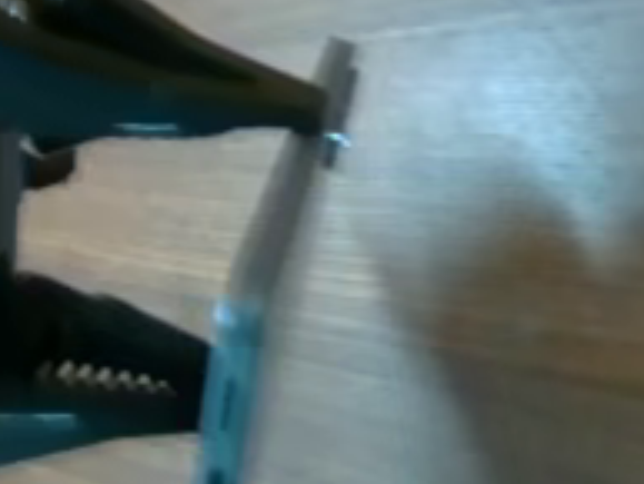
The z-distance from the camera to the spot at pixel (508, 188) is 329 mm.
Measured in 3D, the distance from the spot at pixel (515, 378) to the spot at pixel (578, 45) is 102 mm.
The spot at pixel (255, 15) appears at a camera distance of 446 mm.
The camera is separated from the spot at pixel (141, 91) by 204 mm.
